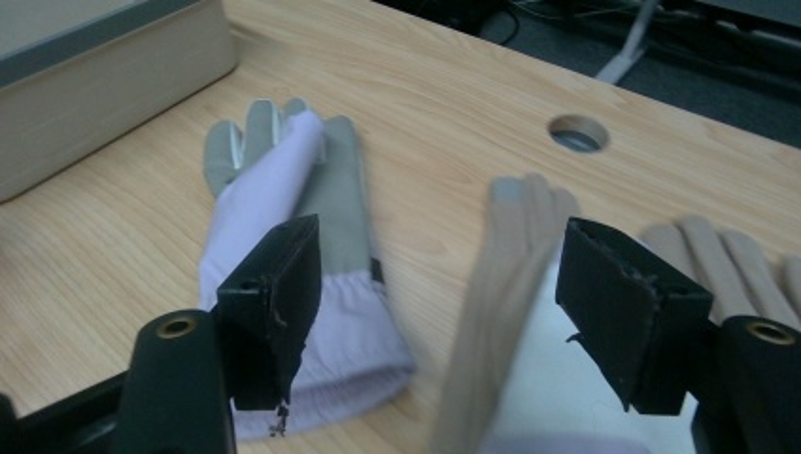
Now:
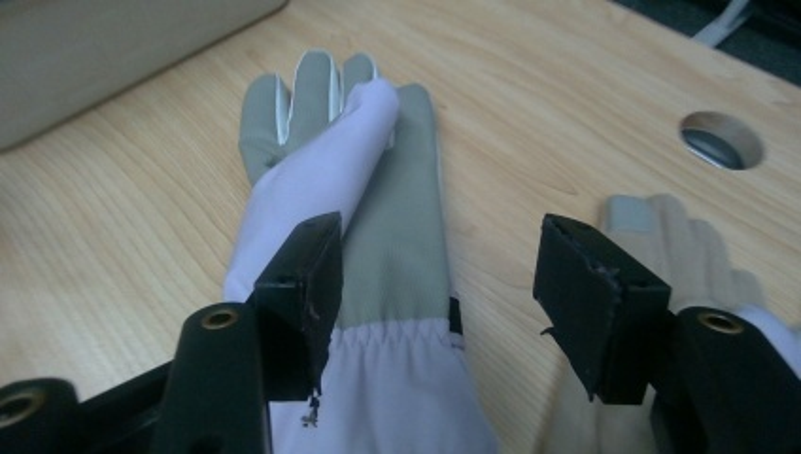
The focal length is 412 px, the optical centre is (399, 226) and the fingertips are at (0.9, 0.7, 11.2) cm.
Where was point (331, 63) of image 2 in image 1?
[273, 108]
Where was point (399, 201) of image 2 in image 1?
[329, 198]
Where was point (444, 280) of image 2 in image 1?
[366, 248]
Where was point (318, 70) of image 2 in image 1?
[262, 114]
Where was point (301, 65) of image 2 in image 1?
[249, 111]
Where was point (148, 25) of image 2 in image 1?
[123, 92]
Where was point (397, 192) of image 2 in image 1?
[328, 192]
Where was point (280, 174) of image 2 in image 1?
[236, 188]
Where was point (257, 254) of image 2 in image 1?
[224, 246]
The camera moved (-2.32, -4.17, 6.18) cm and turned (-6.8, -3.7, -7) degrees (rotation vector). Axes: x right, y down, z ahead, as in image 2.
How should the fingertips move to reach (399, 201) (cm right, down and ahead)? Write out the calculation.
Same point in image 1: (329, 198)
Lens distortion: small
Without the rotation = (329, 198) rotated by (6.8, 3.7, 7) degrees = (362, 142)
Parallax in y = 142 − 201 = -59 px
Pixels from centre = 142 − 226 = -84 px
Depth = (focal length × move down − pixels from centre × move ahead) / parallax = (412 × (-4.17) − (-84) × 6.18) / (-59) = (-1718.04 − (-519.12)) / (-59) = -1198.92 / (-59) = 20.3 cm
Right of the camera = (x − centre x) × depth / focal length = (399 − 399) × 20.3 / 412 = 0.0 cm
Down from the camera = (y − centre y) × depth / focal length = (201 − 226) × 20.3 / 412 = -1.2 cm
Offset = (right, down, depth) − fingertips = (0.0, -1.2, 20.3) − (0.9, 0.7, 11.2) = (-0.9, -1.9, 9.1) cm
Between the fingers? no
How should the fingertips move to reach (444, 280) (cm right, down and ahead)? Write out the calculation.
Same point in image 1: (366, 248)
Lens distortion: small
Without the rotation = (366, 248) rotated by (6.8, 3.7, 7) degrees = (393, 197)
Parallax in y = 197 − 280 = -83 px
Pixels from centre = 197 − 226 = -29 px
Depth = (focal length × move down − pixels from centre × move ahead) / parallax = (412 × (-4.17) − (-29) × 6.18) / (-83) = (-1718.04 − (-179.22)) / (-83) = -1538.82 / (-83) = 18.5 cm
Right of the camera = (x − centre x) × depth / focal length = (444 − 399) × 18.5 / 412 = 2.0 cm
Down from the camera = (y − centre y) × depth / focal length = (280 − 226) × 18.5 / 412 = 2.4 cm
Offset = (right, down, depth) − fingertips = (2.0, 2.4, 18.5) − (0.9, 0.7, 11.2) = (1.1, 1.7, 7.3) cm
Between the fingers? no
